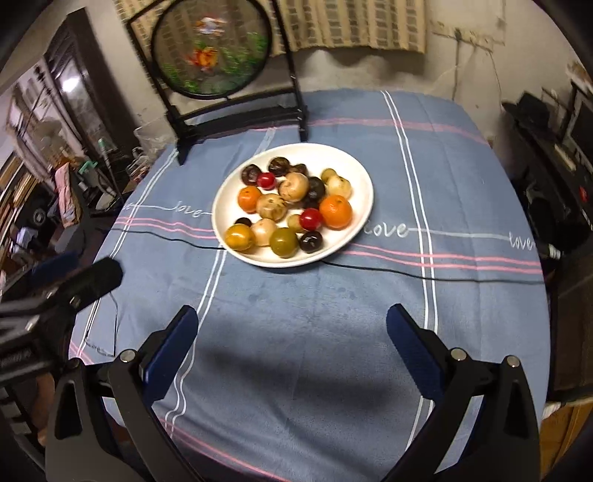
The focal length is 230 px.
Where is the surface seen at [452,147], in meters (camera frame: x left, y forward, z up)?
(-0.327, 0.355, 0.195)

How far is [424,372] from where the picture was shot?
6.8 cm

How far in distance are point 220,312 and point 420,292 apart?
0.888ft

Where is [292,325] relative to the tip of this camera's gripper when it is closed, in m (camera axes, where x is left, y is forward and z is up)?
(0.002, 0.141, -0.067)

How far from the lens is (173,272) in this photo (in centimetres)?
34.9

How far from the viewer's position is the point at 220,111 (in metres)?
0.651

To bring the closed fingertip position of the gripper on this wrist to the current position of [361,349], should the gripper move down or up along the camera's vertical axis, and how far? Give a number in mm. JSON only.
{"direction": "down", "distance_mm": 88}

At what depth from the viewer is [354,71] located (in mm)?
841

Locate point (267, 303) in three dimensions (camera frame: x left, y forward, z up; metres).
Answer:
(0.035, 0.296, -0.082)

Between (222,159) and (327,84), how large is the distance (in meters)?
0.815

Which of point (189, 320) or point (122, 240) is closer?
point (189, 320)

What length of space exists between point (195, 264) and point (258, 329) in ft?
0.519

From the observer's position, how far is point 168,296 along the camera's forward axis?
0.328 m

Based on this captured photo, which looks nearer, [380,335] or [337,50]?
[380,335]

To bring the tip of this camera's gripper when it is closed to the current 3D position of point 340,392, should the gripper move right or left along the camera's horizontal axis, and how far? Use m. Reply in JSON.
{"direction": "right", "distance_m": 0.051}

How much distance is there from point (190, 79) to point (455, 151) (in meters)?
0.615

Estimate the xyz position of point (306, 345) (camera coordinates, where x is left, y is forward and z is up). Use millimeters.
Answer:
(-15, 252, -123)

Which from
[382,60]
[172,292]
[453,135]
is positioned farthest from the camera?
[382,60]

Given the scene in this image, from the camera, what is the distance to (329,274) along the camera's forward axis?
29.5 cm

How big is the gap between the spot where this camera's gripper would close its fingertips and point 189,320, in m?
0.061

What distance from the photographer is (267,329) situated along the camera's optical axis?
274mm

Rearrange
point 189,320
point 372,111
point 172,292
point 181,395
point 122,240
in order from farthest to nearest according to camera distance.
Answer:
point 372,111 → point 122,240 → point 172,292 → point 181,395 → point 189,320

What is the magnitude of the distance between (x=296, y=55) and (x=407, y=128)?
792 mm

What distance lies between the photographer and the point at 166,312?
12.31 inches

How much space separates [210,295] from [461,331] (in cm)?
34.9

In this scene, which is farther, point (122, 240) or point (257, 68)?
point (122, 240)

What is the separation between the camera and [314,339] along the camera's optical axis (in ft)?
0.834
